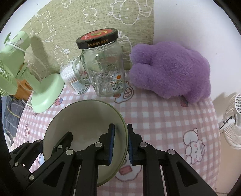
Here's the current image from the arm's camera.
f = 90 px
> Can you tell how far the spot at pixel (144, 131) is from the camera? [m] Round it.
0.17
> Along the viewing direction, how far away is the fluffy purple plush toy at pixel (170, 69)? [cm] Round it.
16
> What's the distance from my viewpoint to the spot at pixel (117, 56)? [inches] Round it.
6
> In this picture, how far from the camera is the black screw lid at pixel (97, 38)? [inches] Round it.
4
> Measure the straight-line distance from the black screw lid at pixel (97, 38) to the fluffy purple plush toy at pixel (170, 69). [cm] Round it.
14
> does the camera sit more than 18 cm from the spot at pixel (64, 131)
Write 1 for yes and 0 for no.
0
